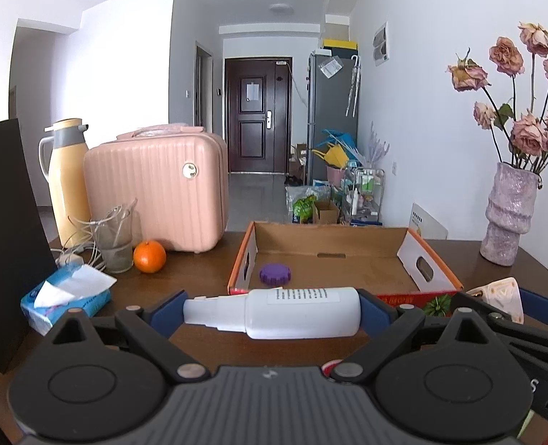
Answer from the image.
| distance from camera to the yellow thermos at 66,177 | 473mm. |
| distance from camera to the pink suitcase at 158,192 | 471mm. |
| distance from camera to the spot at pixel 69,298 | 264mm. |
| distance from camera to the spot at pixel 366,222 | 1984mm. |
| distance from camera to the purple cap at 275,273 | 446mm. |
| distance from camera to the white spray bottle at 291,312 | 118mm. |
